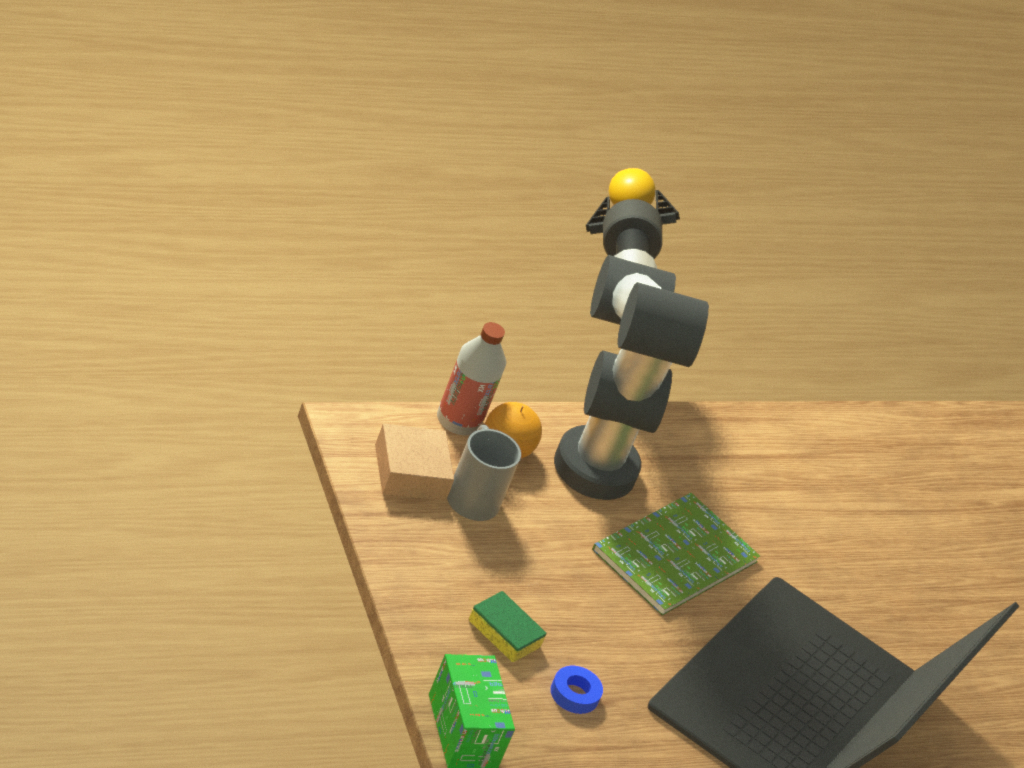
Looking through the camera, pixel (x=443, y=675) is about 4.41 m away.
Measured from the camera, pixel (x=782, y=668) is 4.66 m away.
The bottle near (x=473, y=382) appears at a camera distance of 4.77 m.
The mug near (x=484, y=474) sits 4.66 m from the camera.
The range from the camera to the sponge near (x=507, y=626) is 4.55 m.
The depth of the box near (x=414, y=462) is 4.70 m.
